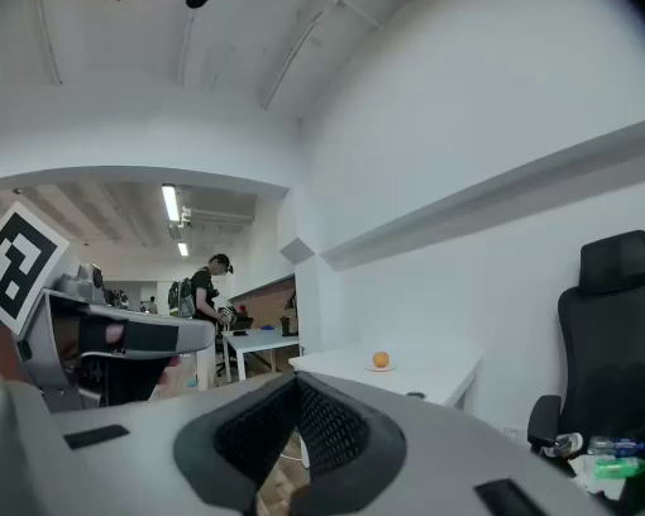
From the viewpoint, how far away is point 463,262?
33.72 inches

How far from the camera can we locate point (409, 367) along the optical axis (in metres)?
0.744

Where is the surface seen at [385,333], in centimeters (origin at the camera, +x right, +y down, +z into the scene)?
(42.5, 49.4, 119.4)

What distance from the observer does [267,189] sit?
1.732 metres

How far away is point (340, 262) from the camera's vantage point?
63.82 inches

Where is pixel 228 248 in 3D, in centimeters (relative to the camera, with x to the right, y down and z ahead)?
(-291.1, -33.2, 551.0)

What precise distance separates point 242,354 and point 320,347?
2.355 ft

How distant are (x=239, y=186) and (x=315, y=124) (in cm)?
98.2

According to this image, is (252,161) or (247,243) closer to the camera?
(252,161)

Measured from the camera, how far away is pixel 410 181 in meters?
0.950

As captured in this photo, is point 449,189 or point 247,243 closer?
point 449,189

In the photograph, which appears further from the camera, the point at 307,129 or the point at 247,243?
the point at 247,243

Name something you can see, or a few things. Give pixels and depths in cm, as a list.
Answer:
- food (382,359): 78.3 cm

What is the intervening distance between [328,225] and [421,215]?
2.365ft

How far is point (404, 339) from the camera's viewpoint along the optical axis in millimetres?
1075

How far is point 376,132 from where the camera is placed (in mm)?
1133

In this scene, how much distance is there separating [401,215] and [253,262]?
294.7 cm

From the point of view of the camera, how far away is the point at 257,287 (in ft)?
10.288
